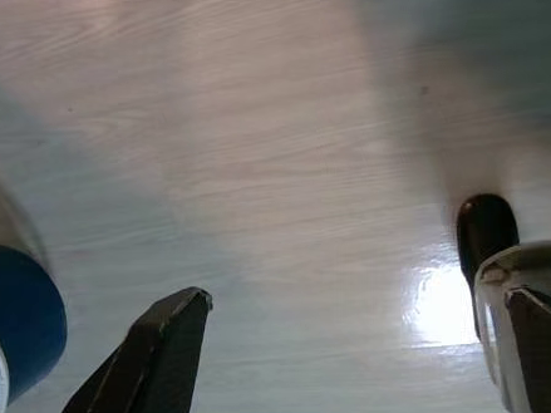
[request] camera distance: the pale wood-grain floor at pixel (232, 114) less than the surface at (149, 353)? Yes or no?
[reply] No
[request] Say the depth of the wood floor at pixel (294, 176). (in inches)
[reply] 24.3 inches
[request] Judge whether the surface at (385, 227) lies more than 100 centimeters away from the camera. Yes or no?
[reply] No
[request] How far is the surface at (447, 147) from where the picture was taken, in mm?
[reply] 560 millimeters
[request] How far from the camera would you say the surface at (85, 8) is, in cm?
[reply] 64.7 centimeters
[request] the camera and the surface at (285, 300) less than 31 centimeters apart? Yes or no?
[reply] No
